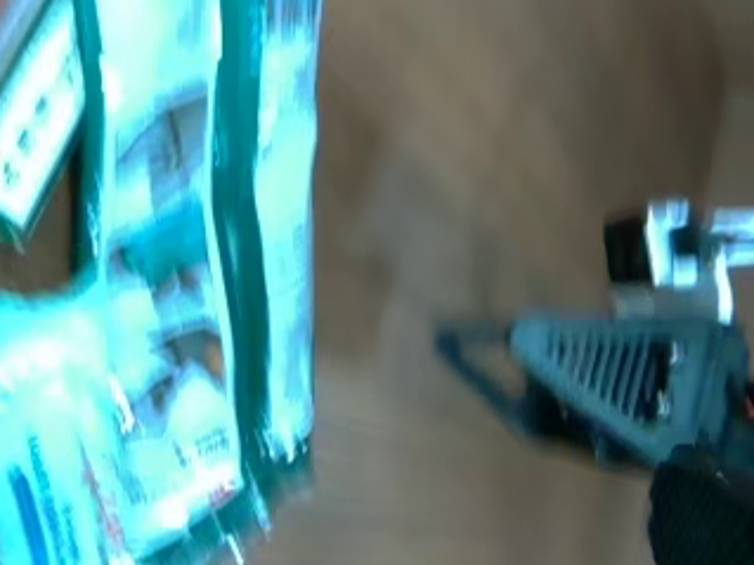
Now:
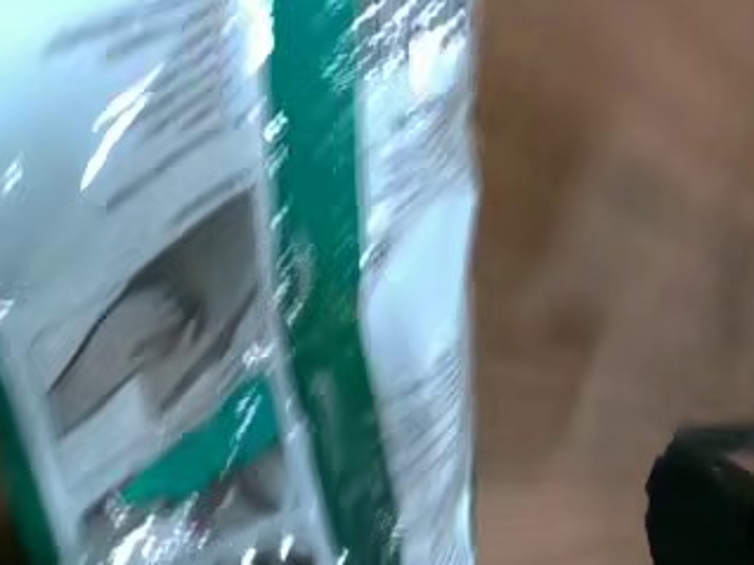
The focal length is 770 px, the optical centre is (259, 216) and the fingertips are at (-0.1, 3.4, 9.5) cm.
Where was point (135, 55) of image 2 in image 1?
[173, 12]
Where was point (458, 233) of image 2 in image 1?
[306, 157]
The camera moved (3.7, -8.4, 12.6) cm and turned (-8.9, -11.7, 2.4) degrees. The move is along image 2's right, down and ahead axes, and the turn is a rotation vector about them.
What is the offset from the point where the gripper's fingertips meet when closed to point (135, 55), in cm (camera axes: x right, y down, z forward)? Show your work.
Same point in image 1: (173, 12)
Lens distortion: small
Corrected for the turn = (173, 12) rotated by (8.9, 11.7, -2.4) degrees = (319, -121)
Disparity in x = 319 - 135 = 184 px
Pixels from centre = 319 - 259 = 60 px
Depth = (focal length · move right - pixels from centre · move ahead) / disparity = (770 · 3.7 - 60 · 12.6) / 184 = (2849 - 756) / 184 = 2093 / 184 = 11.4 cm
Right of the camera = (x - centre x) · depth / focal length = (135 - 259) · 11.4 / 770 = -1.8 cm
Down from the camera = (y - centre y) · depth / focal length = (55 - 216) · 11.4 / 770 = -2.4 cm
Offset = (right, down, depth) - fingertips = (-1.8, -2.4, 11.4) - (-0.1, 3.4, 9.5) = (-1.7, -5.8, 1.9) cm
Between the fingers? no
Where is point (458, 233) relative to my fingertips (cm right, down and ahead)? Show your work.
Same point in image 1: (306, 157)
Lens distortion: small
Corrected for the turn = (306, 157) rotated by (8.9, 11.7, -2.4) degrees = (466, 24)
Disparity in y = 24 - 233 = -209 px
Pixels from centre = 24 - 216 = -192 px
Depth = (focal length · move down - pixels from centre · move ahead) / disparity = (770 · (-8.4) - (-192) · 12.6) / (-209) = (-6468 - (-2419.2)) / (-209) = -4048.8 / (-209) = 19.4 cm
Right of the camera = (x - centre x) · depth / focal length = (458 - 259) · 19.4 / 770 = 5.0 cm
Down from the camera = (y - centre y) · depth / focal length = (233 - 216) · 19.4 / 770 = 0.4 cm
Offset = (right, down, depth) - fingertips = (5.0, 0.4, 19.4) - (-0.1, 3.4, 9.5) = (5.1, -3.0, 9.9) cm
Between the fingers? no
